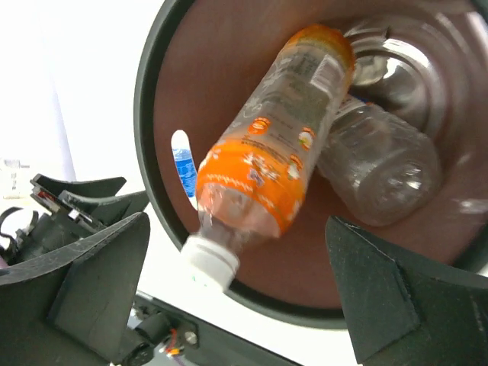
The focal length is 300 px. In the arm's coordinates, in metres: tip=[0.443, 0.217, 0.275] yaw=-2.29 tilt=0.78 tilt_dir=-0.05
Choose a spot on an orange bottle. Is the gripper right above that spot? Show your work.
Orange bottle: pixel (274, 152)
Where the gripper would land: (262, 203)
Offset right in the picture ≈ -0.002 m
Offset up in the picture ≈ 0.026 m
Picture right, in the arm's axes = (cos(yaw), sin(yaw)) = (cos(-2.29), sin(-2.29)) = (-0.659, -0.752)
Picture up, in the arm's axes = (-sin(yaw), cos(yaw)) = (0.752, -0.659)
Move = offset right · picture right + offset up · picture up = -0.002 · (-0.659, -0.752) + 0.026 · (0.752, -0.659) = (0.021, -0.016) m
New position = tip + move = (0.443, 0.217) + (0.021, -0.016) = (0.464, 0.201) m
Length of the move = √(0.021² + (-0.016)²) = 0.026 m
Lined up (within 0.02 m)? 0.026 ≥ 0.02, so no
